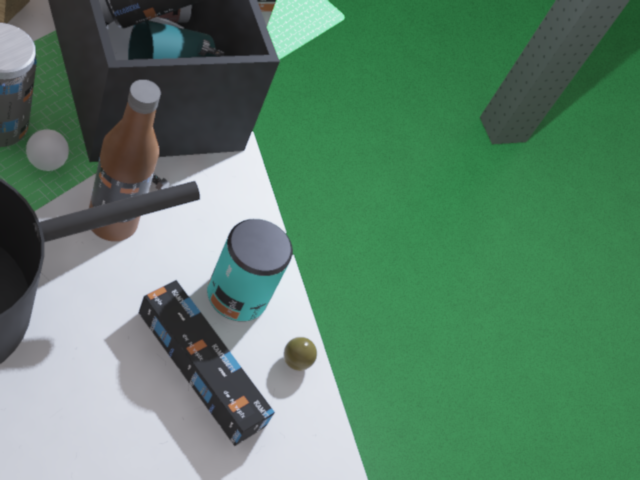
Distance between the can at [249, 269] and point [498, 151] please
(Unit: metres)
1.680 meters

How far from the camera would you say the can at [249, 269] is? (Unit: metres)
1.125 meters

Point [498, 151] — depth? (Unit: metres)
2.699 meters

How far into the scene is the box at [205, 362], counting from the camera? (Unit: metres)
1.127 meters

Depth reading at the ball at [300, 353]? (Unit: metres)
1.172 meters

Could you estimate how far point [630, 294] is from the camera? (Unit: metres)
2.564 meters

